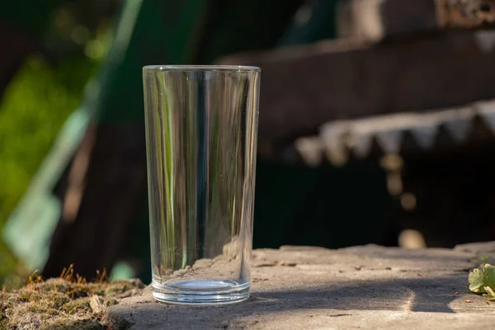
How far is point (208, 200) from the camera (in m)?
0.913
